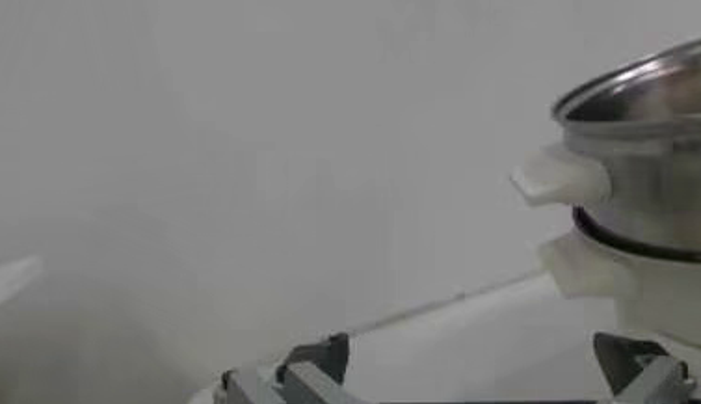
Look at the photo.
| closest between the spot at pixel column 469, row 276 and the spot at pixel column 575, row 202 | The spot at pixel column 575, row 202. |
| 3D distance between the spot at pixel column 343, row 175 and the spot at pixel column 311, row 257 | 99 millimetres. |
| the spot at pixel column 612, row 194 vs the spot at pixel column 131, row 343 closest | The spot at pixel column 612, row 194. |
| depth reading for the spot at pixel column 311, row 257 | 687 millimetres. |
| the spot at pixel column 612, row 194 to the spot at pixel column 469, row 276 straight line | 395 millimetres. |
